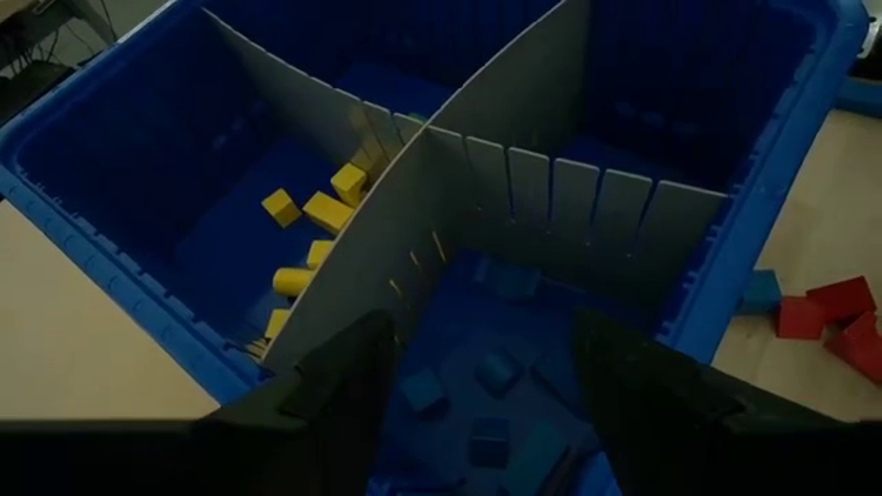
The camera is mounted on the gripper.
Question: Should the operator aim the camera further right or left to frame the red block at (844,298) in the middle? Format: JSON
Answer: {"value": "right"}

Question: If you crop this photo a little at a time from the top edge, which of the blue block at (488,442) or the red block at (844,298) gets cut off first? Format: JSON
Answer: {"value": "the red block"}

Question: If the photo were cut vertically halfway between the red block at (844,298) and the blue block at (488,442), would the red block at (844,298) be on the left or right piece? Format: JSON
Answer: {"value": "right"}

